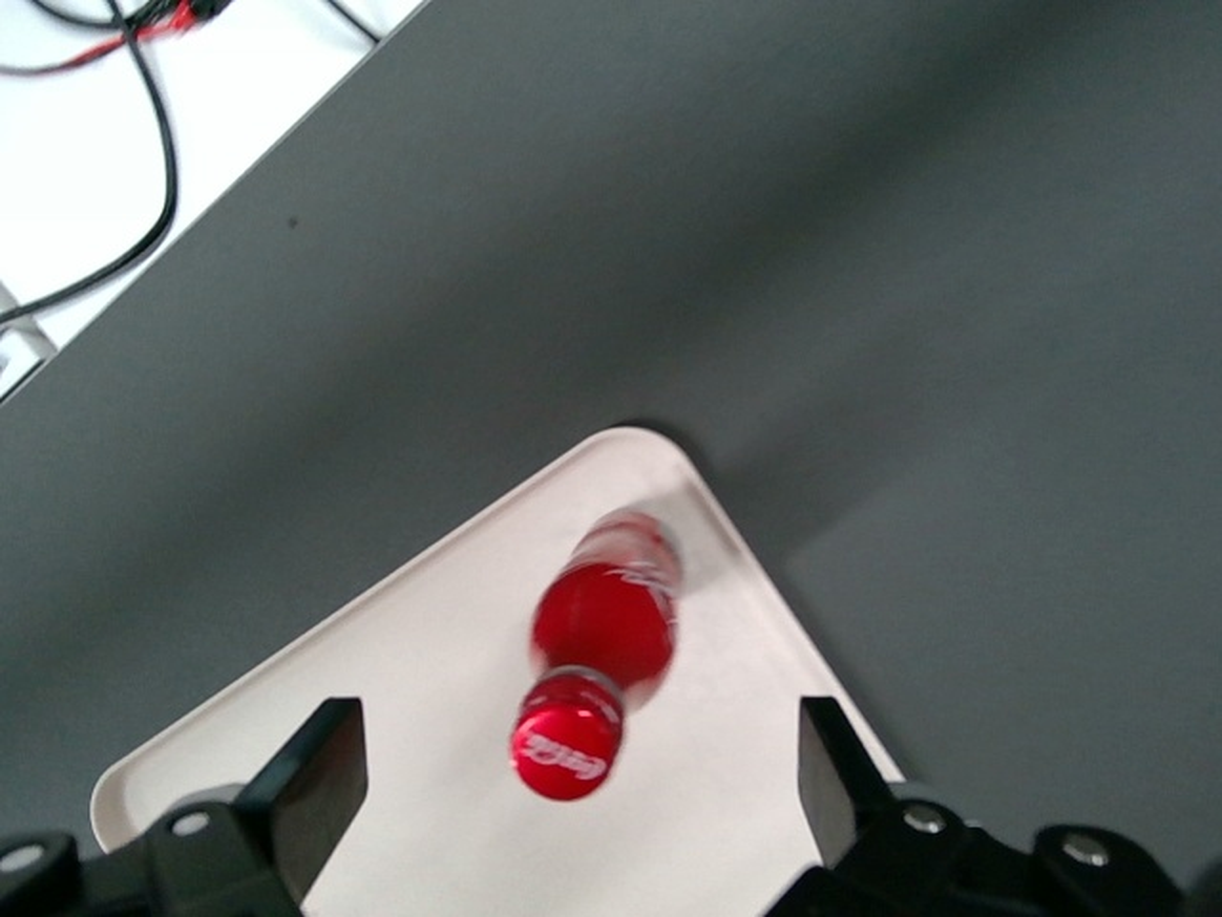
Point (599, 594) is 113 millimetres above the table.
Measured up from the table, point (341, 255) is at 0 millimetres.
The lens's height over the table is 343 millimetres.
